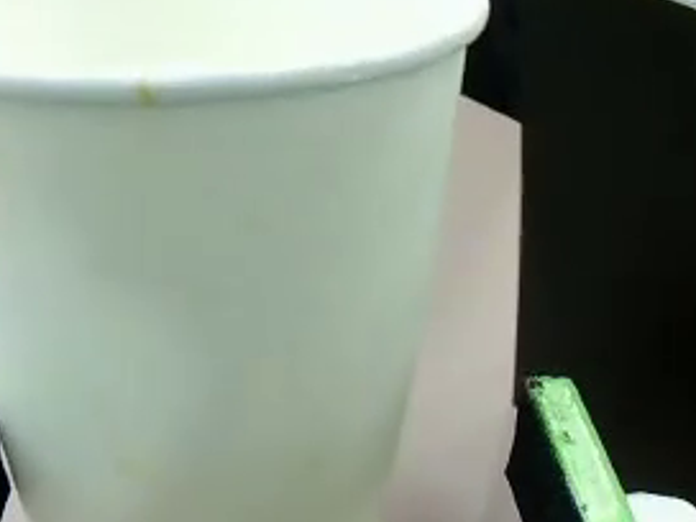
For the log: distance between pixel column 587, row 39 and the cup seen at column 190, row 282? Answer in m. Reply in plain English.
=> I get 0.125 metres.
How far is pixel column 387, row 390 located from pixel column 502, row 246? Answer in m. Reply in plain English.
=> Just about 0.223 metres.
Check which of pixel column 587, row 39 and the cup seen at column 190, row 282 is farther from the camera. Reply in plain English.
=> Probably pixel column 587, row 39.
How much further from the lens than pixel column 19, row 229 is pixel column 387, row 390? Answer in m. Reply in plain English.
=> That's about 0.035 metres.
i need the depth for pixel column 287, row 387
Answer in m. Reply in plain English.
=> Close to 0.115 metres.
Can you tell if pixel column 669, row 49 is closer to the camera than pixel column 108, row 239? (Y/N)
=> N.
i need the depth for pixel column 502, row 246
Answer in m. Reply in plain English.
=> Pixel column 502, row 246 sits about 0.347 metres away.
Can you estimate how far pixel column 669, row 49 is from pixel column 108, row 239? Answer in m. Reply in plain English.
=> Somewhere around 0.125 metres.
